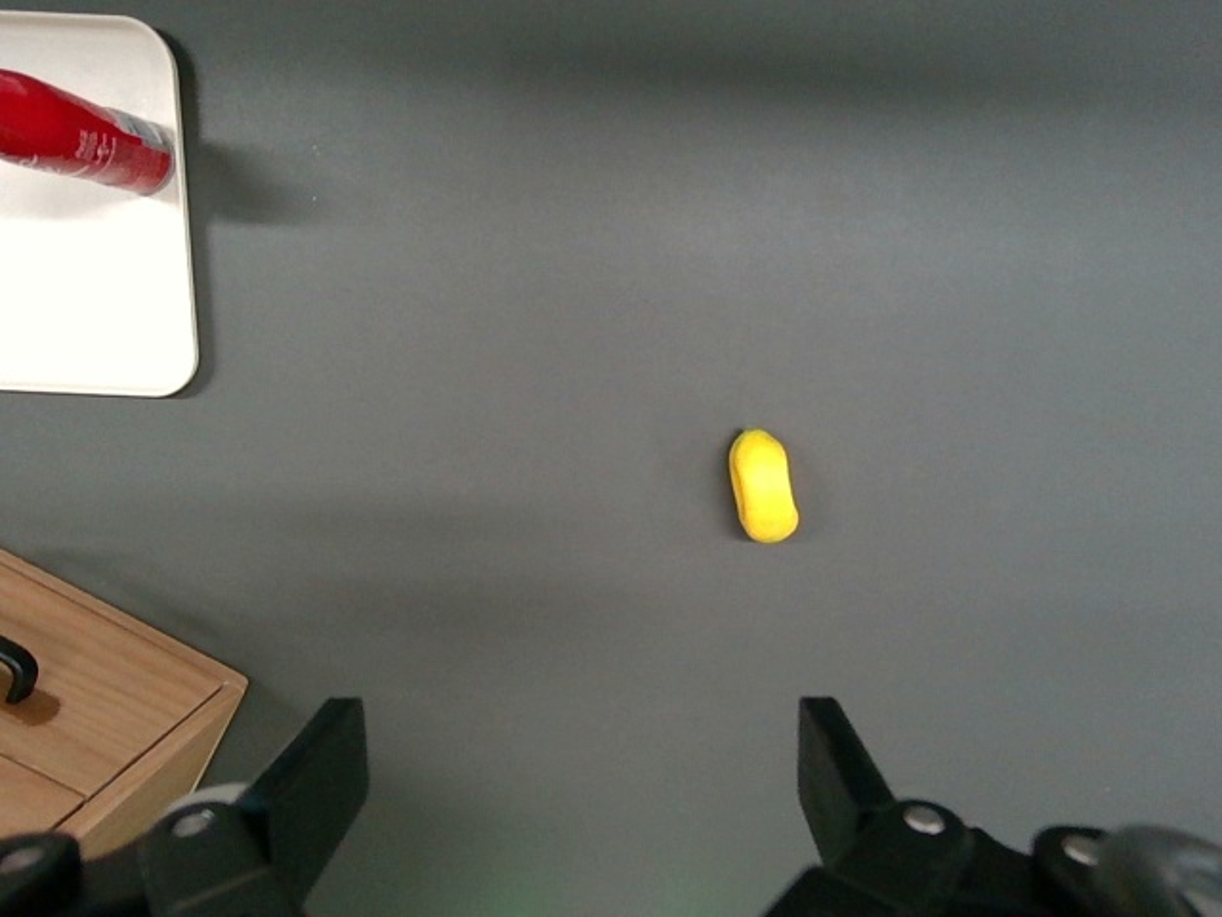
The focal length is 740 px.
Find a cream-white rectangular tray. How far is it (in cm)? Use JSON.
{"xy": [96, 256], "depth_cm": 55.1}
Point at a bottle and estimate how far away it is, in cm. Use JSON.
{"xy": [52, 132], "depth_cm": 43.2}
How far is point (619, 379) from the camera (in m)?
0.56
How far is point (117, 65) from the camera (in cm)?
52.5
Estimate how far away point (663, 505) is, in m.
0.58
